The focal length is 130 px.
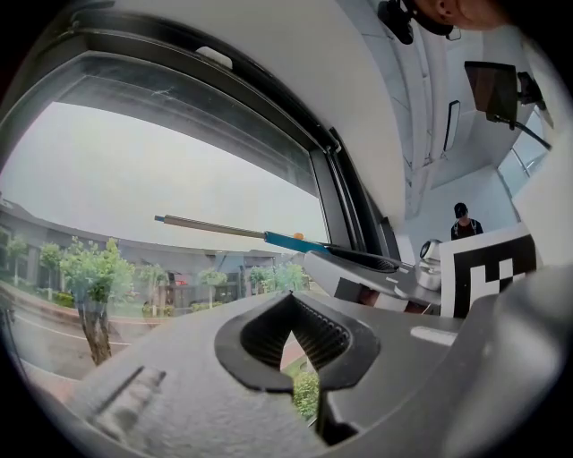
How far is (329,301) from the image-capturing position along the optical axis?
0.084 metres

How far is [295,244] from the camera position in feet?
0.537

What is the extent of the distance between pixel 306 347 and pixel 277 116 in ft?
1.505

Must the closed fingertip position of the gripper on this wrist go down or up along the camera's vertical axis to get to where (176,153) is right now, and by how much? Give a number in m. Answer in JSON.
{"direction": "up", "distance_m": 0.167}

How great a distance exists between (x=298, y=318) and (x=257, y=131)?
36.9 centimetres

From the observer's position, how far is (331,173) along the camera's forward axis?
0.380 m

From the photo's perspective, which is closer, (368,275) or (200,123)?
(368,275)

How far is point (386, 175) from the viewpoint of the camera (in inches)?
29.36

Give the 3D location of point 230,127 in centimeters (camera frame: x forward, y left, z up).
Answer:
(23.5, 11.7, 20.8)

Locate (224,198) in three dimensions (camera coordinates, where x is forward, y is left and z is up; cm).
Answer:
(20.5, 10.1, 4.6)

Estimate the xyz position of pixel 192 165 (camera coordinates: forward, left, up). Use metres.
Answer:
(0.177, 0.148, 0.095)

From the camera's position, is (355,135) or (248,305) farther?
(355,135)

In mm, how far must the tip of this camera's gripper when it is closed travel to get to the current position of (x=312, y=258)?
41

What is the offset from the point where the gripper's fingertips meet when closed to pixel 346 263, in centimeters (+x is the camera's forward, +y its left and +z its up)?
(0.4, -4.6, 2.0)

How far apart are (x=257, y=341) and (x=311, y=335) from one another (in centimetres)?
3.7

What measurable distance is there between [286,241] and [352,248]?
216mm

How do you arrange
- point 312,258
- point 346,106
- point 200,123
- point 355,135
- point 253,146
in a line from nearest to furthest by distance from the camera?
point 312,258
point 200,123
point 253,146
point 346,106
point 355,135

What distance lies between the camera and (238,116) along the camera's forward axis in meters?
0.255

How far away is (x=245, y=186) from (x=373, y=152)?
0.682m

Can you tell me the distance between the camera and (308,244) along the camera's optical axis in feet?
0.530

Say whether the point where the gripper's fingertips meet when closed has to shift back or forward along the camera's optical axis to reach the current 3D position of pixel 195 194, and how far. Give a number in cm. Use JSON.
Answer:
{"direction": "forward", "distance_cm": 6.5}

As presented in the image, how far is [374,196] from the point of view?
100.7cm

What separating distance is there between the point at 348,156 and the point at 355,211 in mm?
206

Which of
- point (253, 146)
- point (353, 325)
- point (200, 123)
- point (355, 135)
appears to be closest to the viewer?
point (353, 325)

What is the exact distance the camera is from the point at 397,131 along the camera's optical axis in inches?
16.81

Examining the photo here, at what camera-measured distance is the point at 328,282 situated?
11.5cm

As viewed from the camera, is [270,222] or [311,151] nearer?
[270,222]
